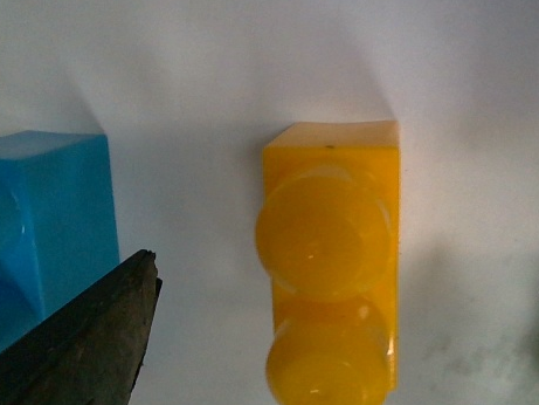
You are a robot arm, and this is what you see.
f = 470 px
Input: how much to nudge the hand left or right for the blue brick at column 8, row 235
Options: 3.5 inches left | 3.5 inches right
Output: 3.5 inches left
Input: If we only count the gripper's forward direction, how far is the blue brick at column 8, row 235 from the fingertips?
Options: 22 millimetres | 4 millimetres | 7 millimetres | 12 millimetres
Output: 22 millimetres
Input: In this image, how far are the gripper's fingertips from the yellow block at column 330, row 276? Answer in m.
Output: 0.007 metres
